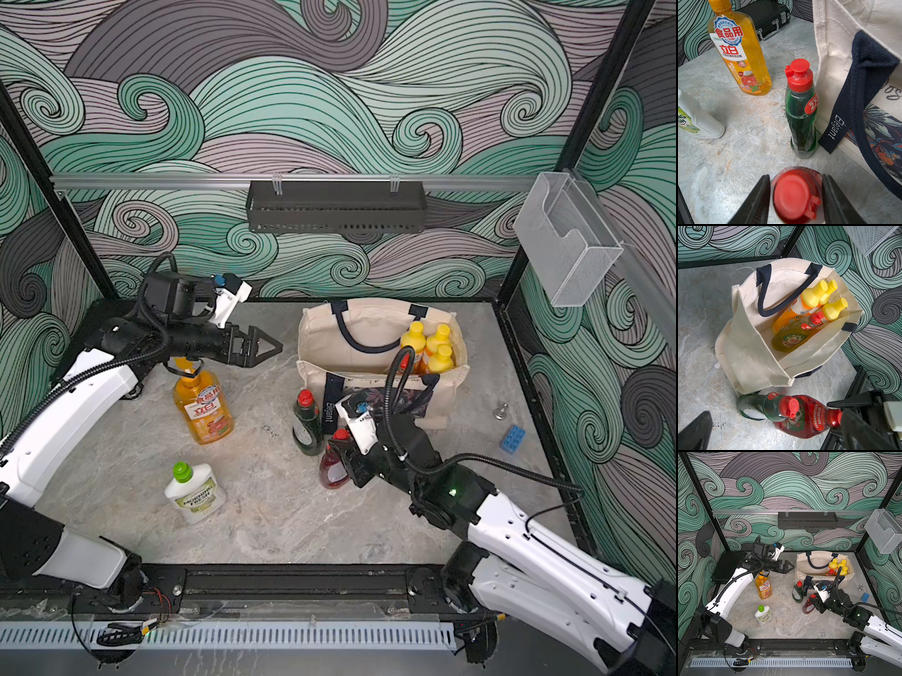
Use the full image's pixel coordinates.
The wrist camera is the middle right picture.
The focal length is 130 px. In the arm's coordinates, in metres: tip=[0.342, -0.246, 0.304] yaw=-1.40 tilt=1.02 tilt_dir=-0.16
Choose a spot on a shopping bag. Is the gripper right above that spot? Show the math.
Shopping bag: at (745, 346)
Where the gripper would land: (721, 411)
Error right in the image ≈ -0.003 m
Error up in the image ≈ 0.091 m
Image right, in the arm's axes = (cos(yaw), sin(yaw)) = (cos(-1.40), sin(-1.40)) = (0.170, -0.985)
Image up, in the arm's axes = (-sin(yaw), cos(yaw)) = (0.985, 0.170)
Move = error right × image right + error up × image up = -0.003 × (0.170, -0.985) + 0.091 × (0.985, 0.170) = (0.089, 0.018) m
Goal = tip + move = (0.342, -0.246) + (0.089, 0.018) = (0.431, -0.228) m
Length of the move = √(0.089² + 0.018²) = 0.091 m
Lined up (within 0.02 m)? 0.091 ≥ 0.02, so no
